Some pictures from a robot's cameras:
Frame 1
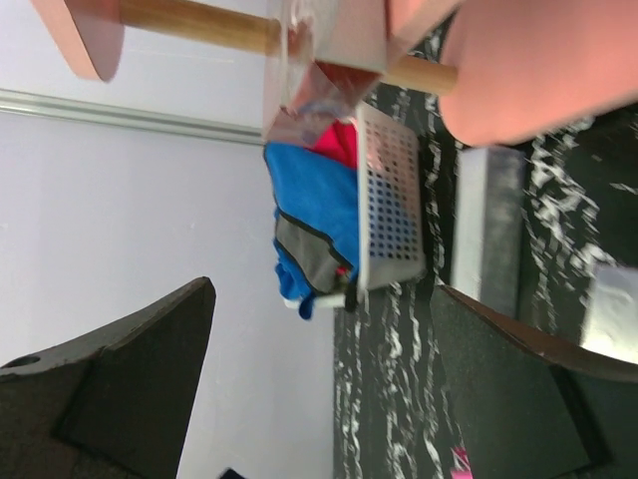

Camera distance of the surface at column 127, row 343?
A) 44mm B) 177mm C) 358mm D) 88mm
D
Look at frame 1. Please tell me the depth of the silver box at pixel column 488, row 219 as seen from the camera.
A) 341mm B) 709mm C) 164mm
A
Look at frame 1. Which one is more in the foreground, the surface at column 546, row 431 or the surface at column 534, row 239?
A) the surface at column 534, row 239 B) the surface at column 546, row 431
B
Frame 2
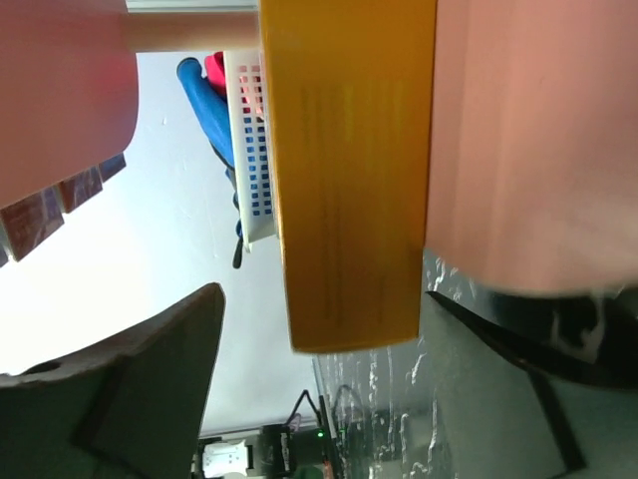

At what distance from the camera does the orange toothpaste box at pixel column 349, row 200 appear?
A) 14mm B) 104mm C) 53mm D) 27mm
B
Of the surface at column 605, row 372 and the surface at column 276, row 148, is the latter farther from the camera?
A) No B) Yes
B
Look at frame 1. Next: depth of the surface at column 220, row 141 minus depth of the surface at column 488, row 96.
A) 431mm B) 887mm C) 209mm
A
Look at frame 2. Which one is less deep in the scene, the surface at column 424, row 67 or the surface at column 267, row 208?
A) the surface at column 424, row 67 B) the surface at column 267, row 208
A
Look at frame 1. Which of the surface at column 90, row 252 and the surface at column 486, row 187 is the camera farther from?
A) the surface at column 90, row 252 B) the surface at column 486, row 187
A
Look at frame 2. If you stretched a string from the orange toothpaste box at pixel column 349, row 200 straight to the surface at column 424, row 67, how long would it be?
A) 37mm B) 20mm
A
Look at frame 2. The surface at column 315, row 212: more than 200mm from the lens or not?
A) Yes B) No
B
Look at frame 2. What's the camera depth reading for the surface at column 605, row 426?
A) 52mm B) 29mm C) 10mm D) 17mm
A
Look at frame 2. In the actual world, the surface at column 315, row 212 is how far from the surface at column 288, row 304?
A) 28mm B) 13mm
A
